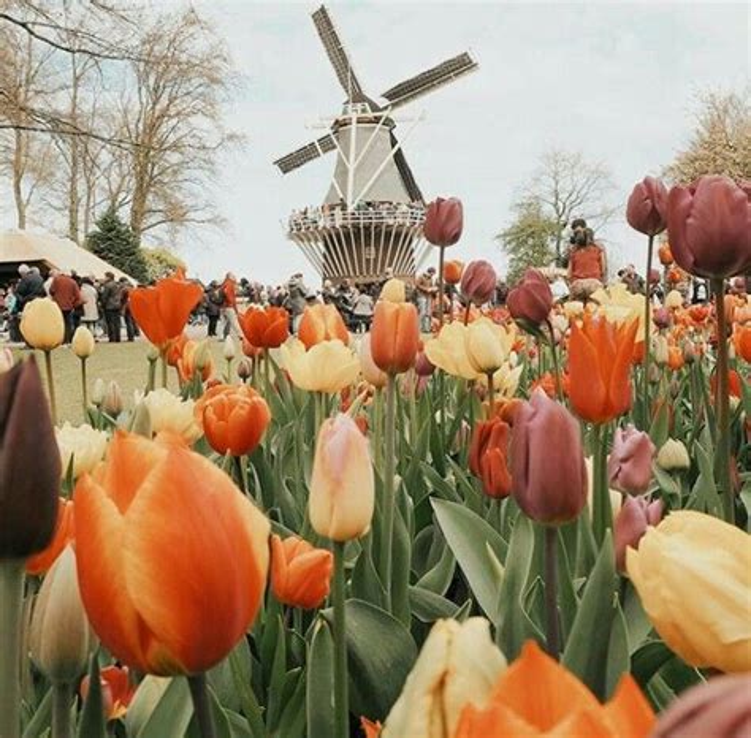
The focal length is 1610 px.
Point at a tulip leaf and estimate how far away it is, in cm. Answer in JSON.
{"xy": [594, 623], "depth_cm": 68.2}
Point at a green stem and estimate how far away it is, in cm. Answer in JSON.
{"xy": [721, 399], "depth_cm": 92.2}
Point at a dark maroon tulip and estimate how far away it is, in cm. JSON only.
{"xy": [547, 461], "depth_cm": 68.0}
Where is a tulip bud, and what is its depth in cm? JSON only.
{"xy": [60, 624], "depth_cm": 59.5}
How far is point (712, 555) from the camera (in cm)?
54.1
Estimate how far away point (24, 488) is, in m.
0.546
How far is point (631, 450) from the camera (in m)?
0.967
